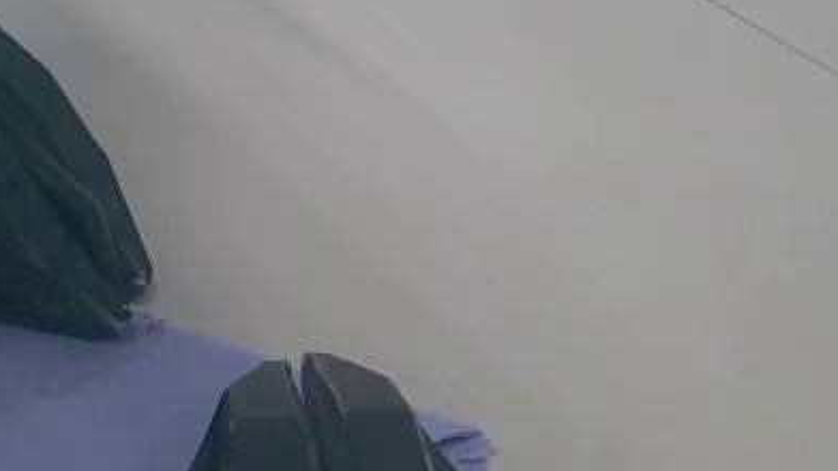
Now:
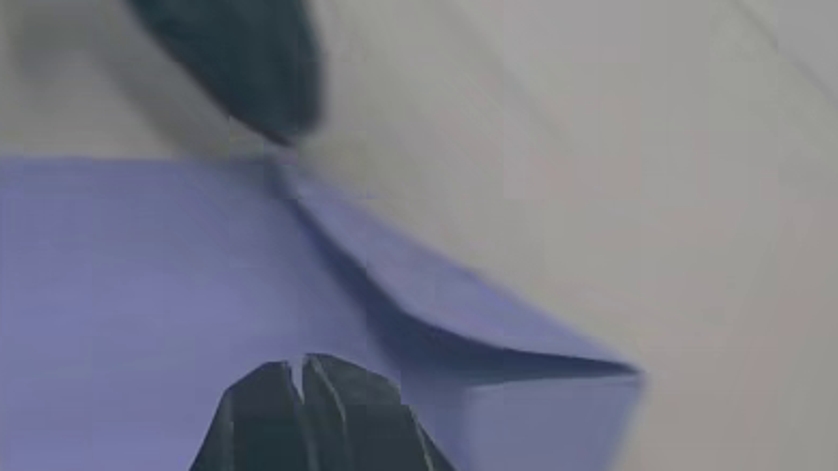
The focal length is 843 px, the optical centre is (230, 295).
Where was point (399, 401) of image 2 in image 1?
on the gripper
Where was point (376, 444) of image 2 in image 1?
on the gripper
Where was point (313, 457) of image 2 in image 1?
on the gripper
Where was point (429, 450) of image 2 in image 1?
on the gripper
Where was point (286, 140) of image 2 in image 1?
moved
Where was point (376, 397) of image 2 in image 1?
on the gripper
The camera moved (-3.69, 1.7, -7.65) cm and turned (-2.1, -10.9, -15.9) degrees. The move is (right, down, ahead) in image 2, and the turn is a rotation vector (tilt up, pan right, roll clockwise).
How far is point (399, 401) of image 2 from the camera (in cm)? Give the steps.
In image 1: it moves with the camera, so can't triangulate
Estimated depth: about 8.0 cm
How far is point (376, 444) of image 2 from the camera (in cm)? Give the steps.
In image 1: it moves with the camera, so can't triangulate
Estimated depth: about 7.2 cm
